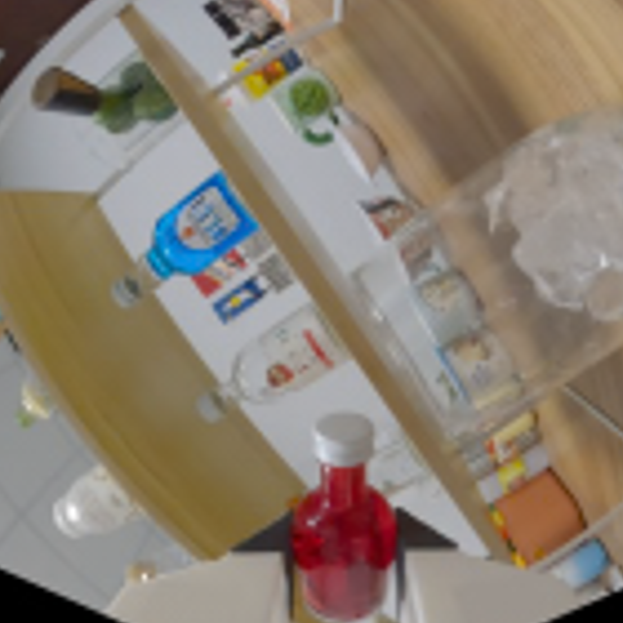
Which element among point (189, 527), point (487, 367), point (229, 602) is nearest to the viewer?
point (229, 602)

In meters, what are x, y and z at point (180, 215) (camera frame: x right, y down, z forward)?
(-0.067, -0.049, 0.187)

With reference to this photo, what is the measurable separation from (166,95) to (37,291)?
15.9 cm

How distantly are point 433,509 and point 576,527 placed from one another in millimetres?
814

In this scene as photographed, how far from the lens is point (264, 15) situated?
0.521 m

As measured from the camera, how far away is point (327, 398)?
2163mm

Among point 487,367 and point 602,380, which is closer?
point 487,367

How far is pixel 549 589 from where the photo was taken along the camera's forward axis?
0.182ft

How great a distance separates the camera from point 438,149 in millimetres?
348

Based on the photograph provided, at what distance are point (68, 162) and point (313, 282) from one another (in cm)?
250.9

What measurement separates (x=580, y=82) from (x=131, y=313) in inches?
14.21

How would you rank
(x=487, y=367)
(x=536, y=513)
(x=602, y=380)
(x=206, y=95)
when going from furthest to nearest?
1. (x=536, y=513)
2. (x=602, y=380)
3. (x=206, y=95)
4. (x=487, y=367)

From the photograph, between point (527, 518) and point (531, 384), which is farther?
point (527, 518)

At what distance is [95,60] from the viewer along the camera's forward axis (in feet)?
5.857

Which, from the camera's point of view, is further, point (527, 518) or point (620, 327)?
point (527, 518)

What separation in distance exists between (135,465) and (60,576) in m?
1.675

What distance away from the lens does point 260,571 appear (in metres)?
0.082

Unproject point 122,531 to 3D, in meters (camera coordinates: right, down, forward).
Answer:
(-1.011, 1.132, 1.612)

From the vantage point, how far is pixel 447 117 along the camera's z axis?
28.1 centimetres

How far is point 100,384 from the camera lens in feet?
0.770

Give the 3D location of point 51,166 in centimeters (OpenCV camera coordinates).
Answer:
(-168.8, -94.5, 194.8)

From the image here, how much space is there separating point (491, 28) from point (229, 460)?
37.0 centimetres

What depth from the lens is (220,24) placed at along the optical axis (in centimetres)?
53.1
